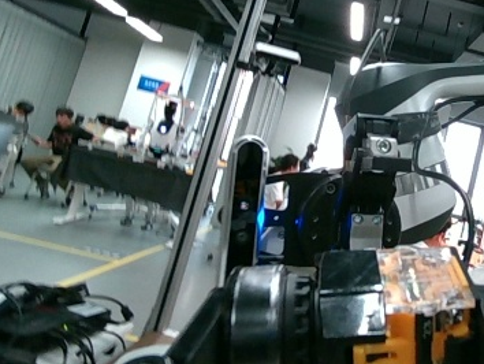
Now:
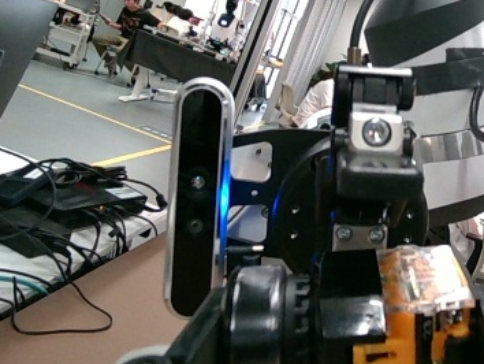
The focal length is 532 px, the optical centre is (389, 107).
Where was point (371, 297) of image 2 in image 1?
moved
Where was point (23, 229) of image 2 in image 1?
out of view
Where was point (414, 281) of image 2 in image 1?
moved
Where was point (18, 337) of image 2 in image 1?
out of view
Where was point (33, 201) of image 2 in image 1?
out of view
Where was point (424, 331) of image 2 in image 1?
moved
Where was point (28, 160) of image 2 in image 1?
out of view
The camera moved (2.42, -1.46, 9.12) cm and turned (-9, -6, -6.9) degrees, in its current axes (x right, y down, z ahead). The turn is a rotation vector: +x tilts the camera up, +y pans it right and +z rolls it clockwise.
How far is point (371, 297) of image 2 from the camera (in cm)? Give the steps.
In image 1: it moved, so can't triangulate
Depth ≈ 13.2 cm
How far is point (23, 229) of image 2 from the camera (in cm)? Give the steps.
In image 1: out of view, so can't triangulate
Depth ≈ 95.8 cm
